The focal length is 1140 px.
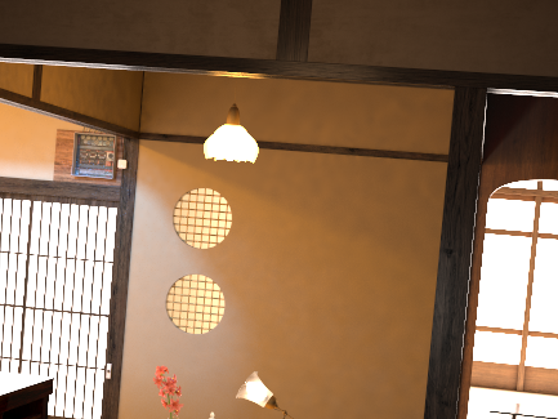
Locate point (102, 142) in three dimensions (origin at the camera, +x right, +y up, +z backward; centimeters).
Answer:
(-123, 46, -803)

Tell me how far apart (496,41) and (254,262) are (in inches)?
168

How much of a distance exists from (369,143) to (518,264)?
857 centimetres

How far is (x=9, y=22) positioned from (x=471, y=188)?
170 cm

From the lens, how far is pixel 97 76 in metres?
7.07

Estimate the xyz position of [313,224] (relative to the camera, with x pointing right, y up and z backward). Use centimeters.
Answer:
(24, -11, -777)

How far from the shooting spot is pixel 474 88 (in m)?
3.76

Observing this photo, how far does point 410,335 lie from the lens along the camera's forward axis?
764cm

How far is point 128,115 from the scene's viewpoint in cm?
773

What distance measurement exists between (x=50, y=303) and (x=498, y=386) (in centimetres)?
468

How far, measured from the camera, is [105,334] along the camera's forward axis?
9804 mm

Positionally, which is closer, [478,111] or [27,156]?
[478,111]

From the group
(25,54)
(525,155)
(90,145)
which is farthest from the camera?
(90,145)

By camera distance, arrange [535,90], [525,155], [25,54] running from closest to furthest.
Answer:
[535,90], [25,54], [525,155]

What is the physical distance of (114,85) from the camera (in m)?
7.40

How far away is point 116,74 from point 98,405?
352cm

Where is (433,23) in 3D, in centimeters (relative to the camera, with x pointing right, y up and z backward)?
(51, 61, -380)

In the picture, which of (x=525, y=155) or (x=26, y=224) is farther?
(x=26, y=224)

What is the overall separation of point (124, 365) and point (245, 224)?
51.8 inches

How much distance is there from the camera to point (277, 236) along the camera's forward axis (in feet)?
25.6

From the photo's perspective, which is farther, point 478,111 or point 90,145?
point 90,145

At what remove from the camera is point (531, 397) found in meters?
11.2

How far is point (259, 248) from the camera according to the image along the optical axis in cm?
783
